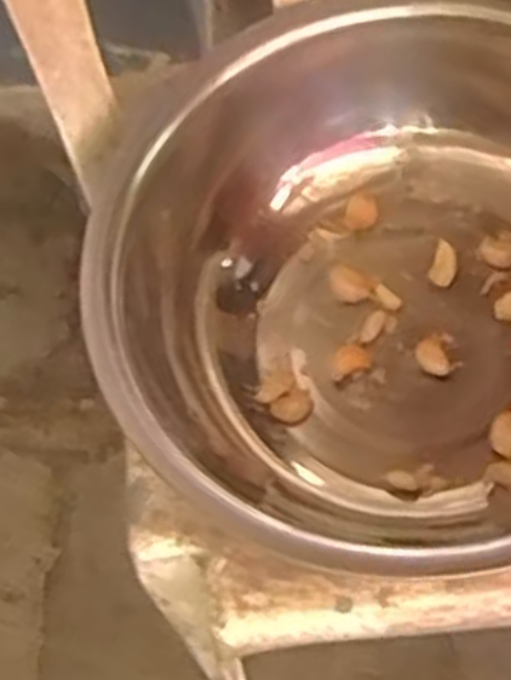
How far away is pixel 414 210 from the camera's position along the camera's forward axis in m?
0.710

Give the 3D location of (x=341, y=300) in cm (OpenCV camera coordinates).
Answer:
(5.9, -2.7, 68.6)

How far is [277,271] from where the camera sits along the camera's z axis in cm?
71.0

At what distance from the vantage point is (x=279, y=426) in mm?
659

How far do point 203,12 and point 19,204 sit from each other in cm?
33.9

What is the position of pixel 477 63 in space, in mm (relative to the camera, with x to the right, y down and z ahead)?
(135, -168, 611)

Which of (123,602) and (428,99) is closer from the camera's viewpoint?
(428,99)

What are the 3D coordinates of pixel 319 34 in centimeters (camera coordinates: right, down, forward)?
(4.0, -19.1, 63.3)

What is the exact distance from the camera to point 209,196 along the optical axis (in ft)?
2.061

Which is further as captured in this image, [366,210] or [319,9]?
[366,210]

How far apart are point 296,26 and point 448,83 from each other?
0.104 meters

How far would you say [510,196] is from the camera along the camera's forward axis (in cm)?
70.3

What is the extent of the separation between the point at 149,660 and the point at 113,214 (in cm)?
52.7

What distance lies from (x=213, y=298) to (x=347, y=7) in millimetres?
202

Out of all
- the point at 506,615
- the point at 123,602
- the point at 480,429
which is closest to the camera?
the point at 506,615

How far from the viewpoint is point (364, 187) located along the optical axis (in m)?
0.710

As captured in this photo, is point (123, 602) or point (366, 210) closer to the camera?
point (366, 210)

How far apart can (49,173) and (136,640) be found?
64.2 centimetres

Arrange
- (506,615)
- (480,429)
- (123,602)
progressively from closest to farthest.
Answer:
(506,615) < (480,429) < (123,602)

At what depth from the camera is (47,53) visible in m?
0.602

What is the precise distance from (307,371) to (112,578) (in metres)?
0.435

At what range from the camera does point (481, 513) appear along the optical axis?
0.608 meters

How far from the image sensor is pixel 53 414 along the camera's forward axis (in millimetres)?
1135
